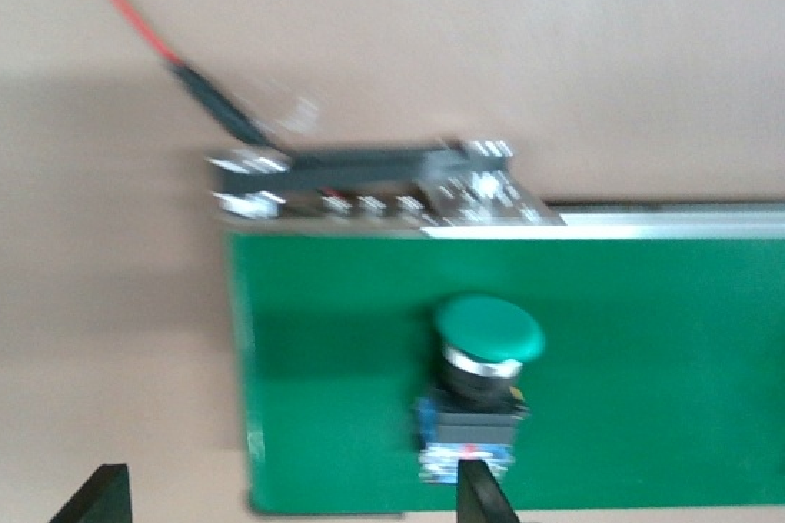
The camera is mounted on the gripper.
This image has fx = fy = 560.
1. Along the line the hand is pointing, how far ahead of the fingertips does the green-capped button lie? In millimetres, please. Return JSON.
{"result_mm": 57}
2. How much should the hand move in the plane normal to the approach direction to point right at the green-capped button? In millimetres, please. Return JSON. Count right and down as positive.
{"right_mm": 74, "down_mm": -31}
